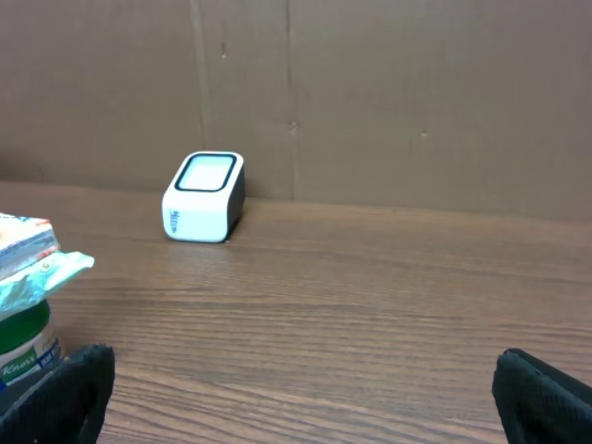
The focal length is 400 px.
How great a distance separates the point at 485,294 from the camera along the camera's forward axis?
412mm

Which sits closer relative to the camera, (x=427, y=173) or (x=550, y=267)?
(x=550, y=267)

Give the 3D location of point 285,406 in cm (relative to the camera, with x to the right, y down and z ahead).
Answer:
(-0.8, 13.7, 29.7)

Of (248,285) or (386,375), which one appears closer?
(386,375)

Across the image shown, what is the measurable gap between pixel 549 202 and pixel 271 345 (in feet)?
1.491

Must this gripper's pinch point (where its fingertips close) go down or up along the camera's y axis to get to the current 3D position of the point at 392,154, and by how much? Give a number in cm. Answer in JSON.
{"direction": "up", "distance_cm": 13.3}

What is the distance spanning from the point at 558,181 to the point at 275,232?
0.399 m

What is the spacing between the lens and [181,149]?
67.2cm

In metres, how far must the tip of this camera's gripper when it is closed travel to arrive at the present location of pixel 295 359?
0.259

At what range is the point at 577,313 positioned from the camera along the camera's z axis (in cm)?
37.9

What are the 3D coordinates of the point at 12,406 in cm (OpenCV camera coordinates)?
(-4.6, 3.0, 6.6)

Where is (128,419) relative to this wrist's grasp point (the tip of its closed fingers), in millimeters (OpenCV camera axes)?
(-123, 110, 197)

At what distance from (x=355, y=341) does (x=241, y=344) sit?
103 millimetres

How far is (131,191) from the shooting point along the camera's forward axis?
0.714 meters

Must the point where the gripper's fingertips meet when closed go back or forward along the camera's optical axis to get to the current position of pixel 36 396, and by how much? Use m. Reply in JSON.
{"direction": "back", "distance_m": 0.024}

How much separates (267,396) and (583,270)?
1.257 ft

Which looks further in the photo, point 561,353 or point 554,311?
point 554,311

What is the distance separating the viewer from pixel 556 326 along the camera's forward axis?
0.364 m

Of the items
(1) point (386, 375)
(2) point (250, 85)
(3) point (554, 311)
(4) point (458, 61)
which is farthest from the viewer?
(2) point (250, 85)

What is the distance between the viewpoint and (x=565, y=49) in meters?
0.478

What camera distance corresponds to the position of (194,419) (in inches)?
11.45

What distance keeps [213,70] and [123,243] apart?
0.284 metres

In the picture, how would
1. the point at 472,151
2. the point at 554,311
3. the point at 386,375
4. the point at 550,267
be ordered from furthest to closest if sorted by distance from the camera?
1. the point at 472,151
2. the point at 550,267
3. the point at 554,311
4. the point at 386,375

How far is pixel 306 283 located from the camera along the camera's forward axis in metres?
0.441

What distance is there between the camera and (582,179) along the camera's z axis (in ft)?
1.753

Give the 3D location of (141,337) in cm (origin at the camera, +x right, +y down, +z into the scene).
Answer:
(-14.3, 10.7, 37.2)

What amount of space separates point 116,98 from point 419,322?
587mm
